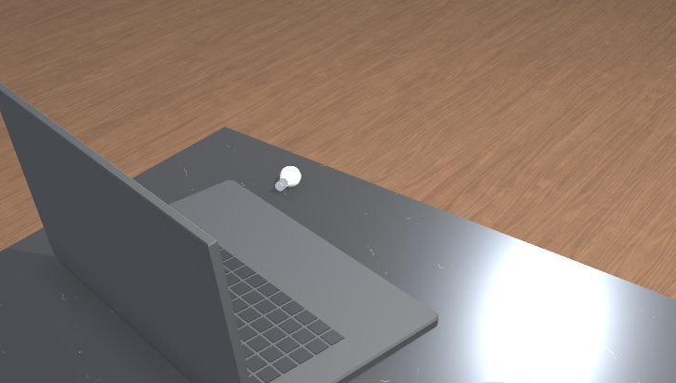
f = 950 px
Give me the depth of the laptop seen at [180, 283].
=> 28.8 inches
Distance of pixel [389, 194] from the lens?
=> 44.0 inches
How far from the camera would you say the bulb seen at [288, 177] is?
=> 43.7 inches
